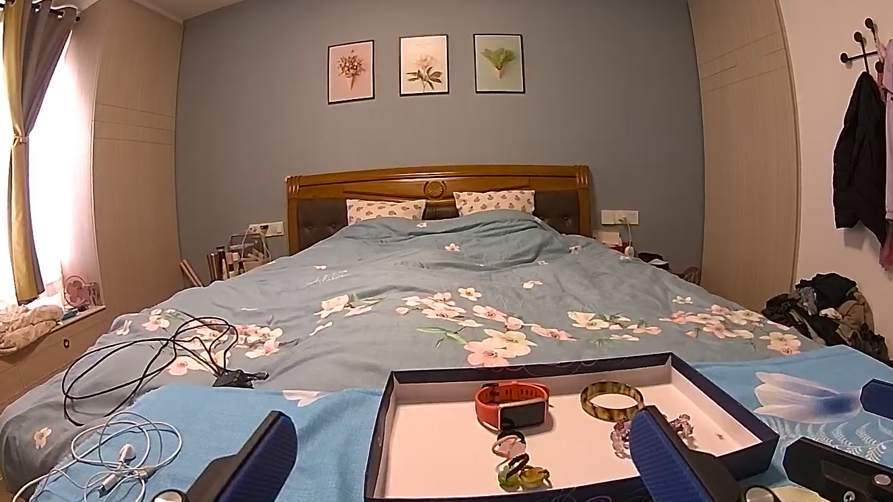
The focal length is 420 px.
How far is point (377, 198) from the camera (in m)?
2.270
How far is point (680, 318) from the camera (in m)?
0.911
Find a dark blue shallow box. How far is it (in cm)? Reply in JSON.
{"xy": [429, 479], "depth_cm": 27.6}
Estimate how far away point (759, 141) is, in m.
1.734
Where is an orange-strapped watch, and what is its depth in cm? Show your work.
Pixel: (493, 412)
Edge pixels: (475, 408), (547, 402)
Apparent size = sqrt((547 - 475)**2 + (408 - 402)**2) = 72 px
Actual size ~ 6.2 cm
Distance = focal length * actual size / apparent size = 420 * 6.2 / 72 = 36.2 cm
